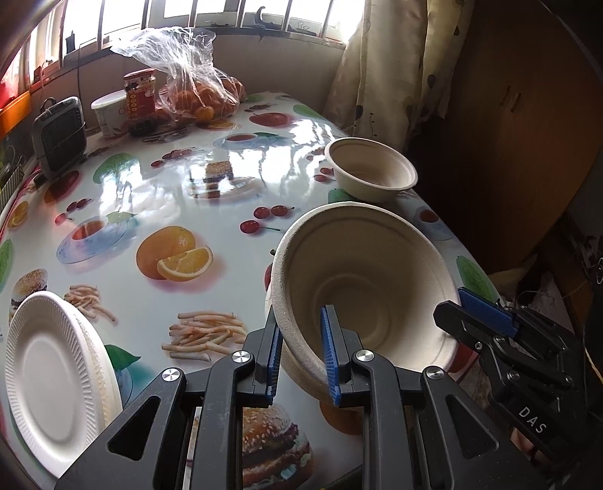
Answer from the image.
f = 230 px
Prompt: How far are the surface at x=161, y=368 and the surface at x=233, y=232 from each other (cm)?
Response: 14.7 cm

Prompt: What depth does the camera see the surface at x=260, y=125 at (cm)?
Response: 40.9 cm

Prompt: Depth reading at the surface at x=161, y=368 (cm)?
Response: 13.6 cm

